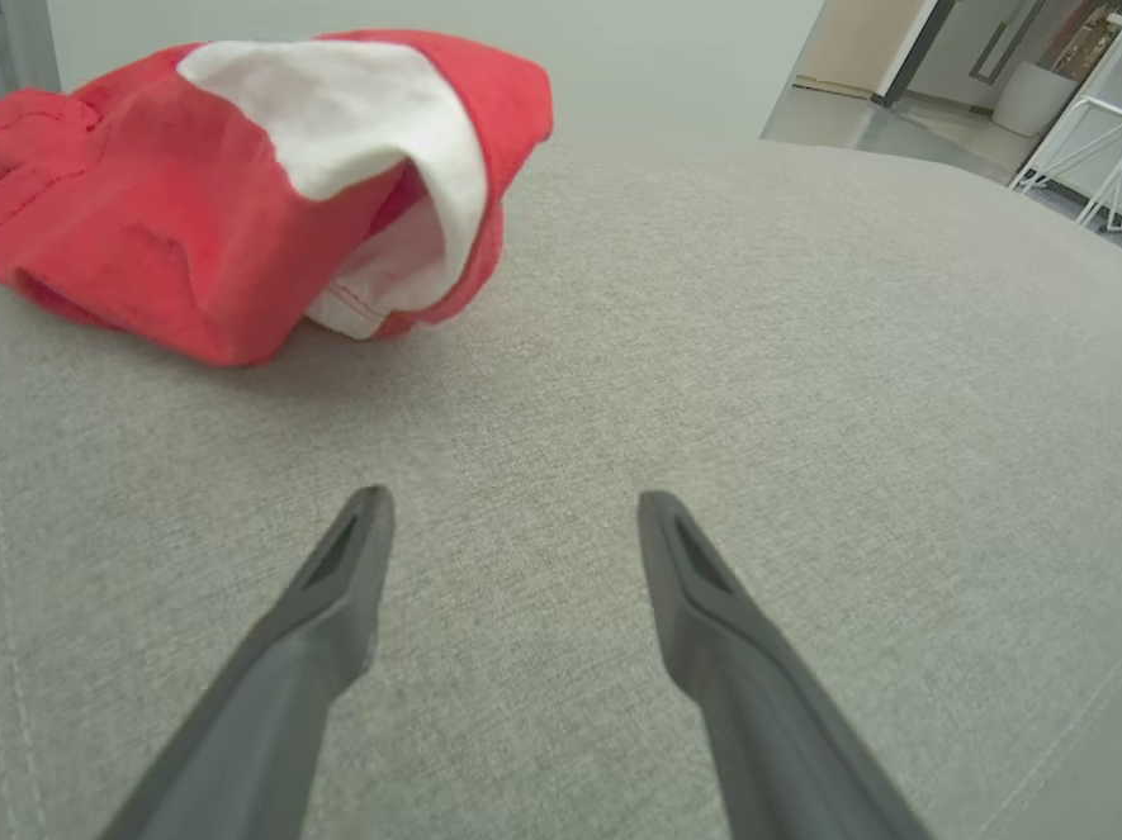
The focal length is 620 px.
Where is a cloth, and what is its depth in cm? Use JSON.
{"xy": [252, 188], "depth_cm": 15.2}
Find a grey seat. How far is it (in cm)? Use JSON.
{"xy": [967, 428], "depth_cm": 27.1}
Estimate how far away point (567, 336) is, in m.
0.244
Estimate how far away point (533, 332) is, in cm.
24.1
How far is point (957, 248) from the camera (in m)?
0.438
